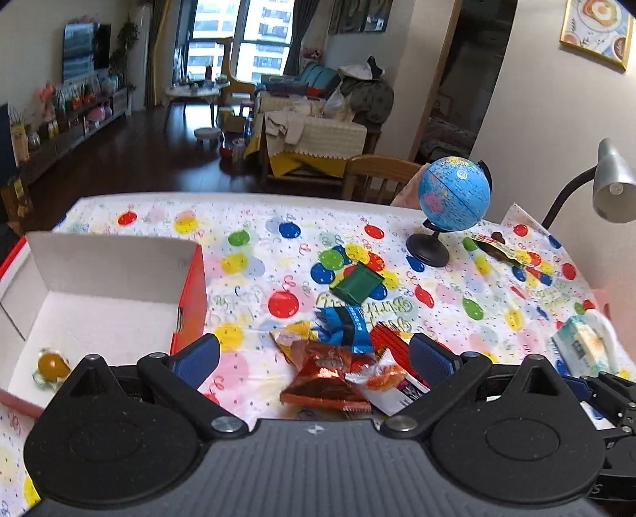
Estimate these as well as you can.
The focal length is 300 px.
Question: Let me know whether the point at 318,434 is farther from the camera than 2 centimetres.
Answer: Yep.

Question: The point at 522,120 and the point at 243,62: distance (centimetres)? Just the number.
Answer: 445.7

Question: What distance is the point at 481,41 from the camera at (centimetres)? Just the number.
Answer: 301.7

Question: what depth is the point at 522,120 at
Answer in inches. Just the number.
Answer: 32.3

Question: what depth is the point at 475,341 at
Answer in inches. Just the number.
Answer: 16.4

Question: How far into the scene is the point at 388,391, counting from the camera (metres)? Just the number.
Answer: 0.277

